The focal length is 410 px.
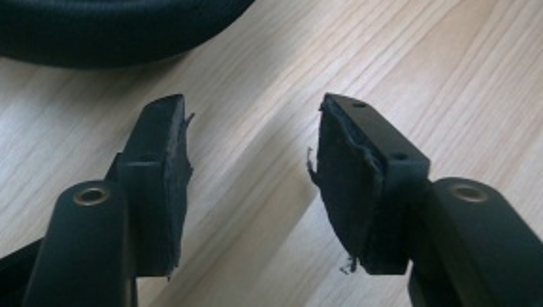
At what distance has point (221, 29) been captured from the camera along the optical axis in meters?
0.09

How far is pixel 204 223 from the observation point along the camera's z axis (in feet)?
0.36

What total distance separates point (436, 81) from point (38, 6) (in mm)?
112

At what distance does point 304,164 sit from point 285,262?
2.7cm

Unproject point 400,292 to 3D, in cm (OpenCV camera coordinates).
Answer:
(3.5, 3.9, 11.9)

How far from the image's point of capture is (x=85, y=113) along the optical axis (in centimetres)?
10.5

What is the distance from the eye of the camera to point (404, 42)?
0.429 feet

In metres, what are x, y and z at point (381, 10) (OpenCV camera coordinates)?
(0.034, -0.045, 0.131)

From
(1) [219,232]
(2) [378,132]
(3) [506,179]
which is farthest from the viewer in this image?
(3) [506,179]

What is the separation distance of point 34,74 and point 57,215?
0.194 ft

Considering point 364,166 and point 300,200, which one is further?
point 300,200

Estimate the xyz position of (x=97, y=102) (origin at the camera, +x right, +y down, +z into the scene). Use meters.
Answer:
(-0.047, -0.014, 0.106)

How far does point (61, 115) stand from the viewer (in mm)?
103

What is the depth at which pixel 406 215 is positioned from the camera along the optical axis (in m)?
0.08

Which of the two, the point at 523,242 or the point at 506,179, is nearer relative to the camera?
the point at 523,242

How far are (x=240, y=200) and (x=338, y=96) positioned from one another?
38 mm

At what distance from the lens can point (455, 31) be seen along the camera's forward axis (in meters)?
0.14

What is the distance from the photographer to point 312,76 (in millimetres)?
122

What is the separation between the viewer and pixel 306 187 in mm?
117

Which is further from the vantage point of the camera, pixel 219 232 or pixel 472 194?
pixel 219 232

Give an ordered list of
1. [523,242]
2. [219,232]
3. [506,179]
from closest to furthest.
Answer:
[523,242] → [219,232] → [506,179]

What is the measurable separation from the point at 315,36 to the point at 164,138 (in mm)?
66
